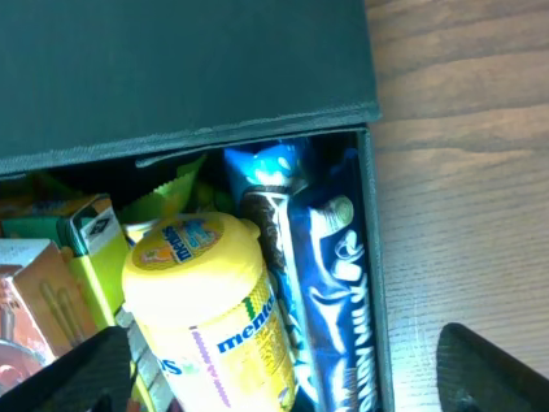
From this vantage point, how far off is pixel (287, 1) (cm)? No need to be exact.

13

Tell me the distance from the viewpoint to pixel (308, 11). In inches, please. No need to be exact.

5

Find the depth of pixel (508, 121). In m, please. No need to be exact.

0.20

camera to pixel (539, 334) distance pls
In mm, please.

235

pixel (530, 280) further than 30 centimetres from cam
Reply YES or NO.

NO

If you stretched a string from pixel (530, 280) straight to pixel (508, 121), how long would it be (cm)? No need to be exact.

9

